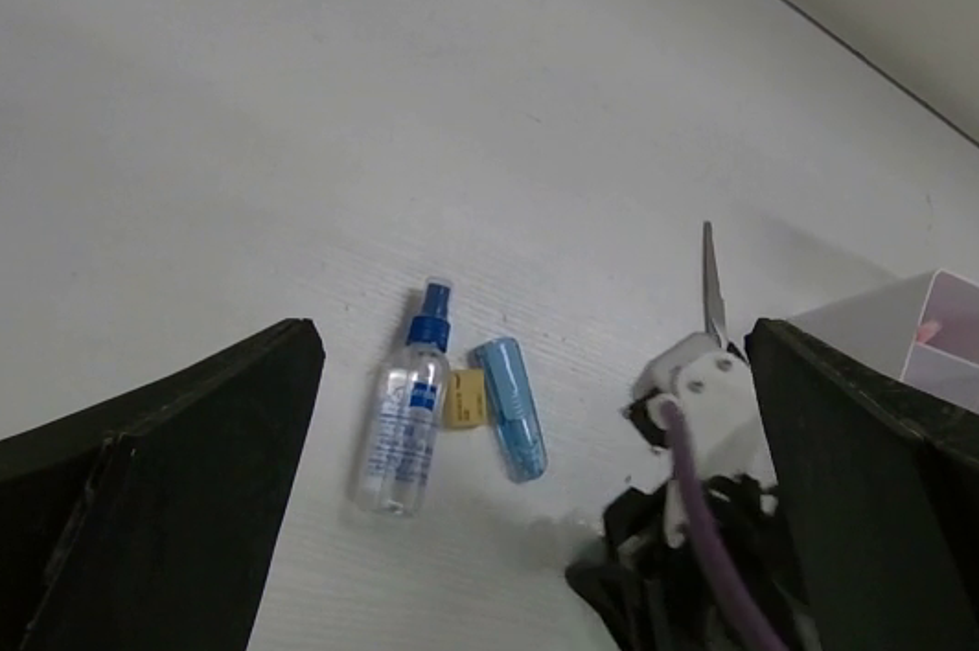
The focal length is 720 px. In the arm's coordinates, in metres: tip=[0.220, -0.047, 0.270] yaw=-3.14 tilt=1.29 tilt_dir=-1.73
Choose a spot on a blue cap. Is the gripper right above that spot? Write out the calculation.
Blue cap: at (506, 381)
Spot straight below the gripper: (296, 447)
Offset right in the image ~ 0.112 m
Offset up in the image ~ 0.042 m
Image right, in the arm's axes = (cos(yaw), sin(yaw)) = (cos(-3.14), sin(-3.14)) = (-1.000, -0.002)
Image up, in the arm's axes = (-sin(yaw), cos(yaw)) = (0.002, -1.000)
Move = offset right * image right + offset up * image up = 0.112 * (-1.000, -0.002) + 0.042 * (0.002, -1.000) = (-0.112, -0.042) m
Goal = tip + move = (0.220, -0.047) + (-0.112, -0.042) = (0.108, -0.089) m
Distance to move = sqrt((-0.112)**2 + (-0.042)**2) = 0.120 m
Lined up (within 0.02 m)? 0.120 >= 0.02, so no
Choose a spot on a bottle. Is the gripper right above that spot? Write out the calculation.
Bottle: at (413, 381)
Spot straight below the gripper: (296, 447)
Offset right in the image ~ 0.051 m
Offset up in the image ~ 0.034 m
Image right, in the arm's axes = (cos(yaw), sin(yaw)) = (cos(-3.14), sin(-3.14)) = (-1.000, -0.002)
Image up, in the arm's axes = (-sin(yaw), cos(yaw)) = (0.002, -1.000)
Move = offset right * image right + offset up * image up = 0.051 * (-1.000, -0.002) + 0.034 * (0.002, -1.000) = (-0.051, -0.034) m
Goal = tip + move = (0.220, -0.047) + (-0.051, -0.034) = (0.169, -0.081) m
Distance to move = sqrt((-0.051)**2 + (-0.034)**2) = 0.061 m
Lined up (within 0.02 m)? 0.061 >= 0.02, so no
